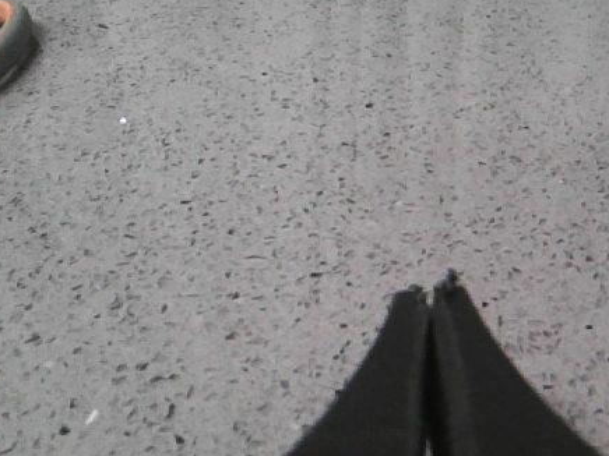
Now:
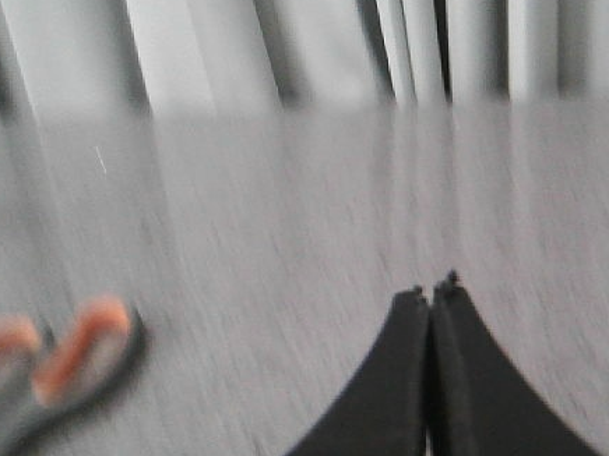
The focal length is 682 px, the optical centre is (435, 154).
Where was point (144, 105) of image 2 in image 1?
out of view
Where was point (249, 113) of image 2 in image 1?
out of view
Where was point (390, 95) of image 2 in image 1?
out of view
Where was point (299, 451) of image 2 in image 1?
on the gripper
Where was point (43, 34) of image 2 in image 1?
out of view
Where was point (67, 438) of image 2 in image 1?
out of view
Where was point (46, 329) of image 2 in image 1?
out of view
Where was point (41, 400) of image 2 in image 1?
out of view
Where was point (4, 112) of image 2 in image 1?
out of view
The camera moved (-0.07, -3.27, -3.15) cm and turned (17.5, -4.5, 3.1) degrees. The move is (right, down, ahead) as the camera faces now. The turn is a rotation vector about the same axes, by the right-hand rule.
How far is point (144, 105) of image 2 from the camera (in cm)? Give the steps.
Same point in image 1: out of view, so can't triangulate
Estimated depth ~ 72.3 cm
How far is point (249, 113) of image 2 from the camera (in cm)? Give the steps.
Same point in image 1: out of view, so can't triangulate
Estimated depth ~ 66.1 cm
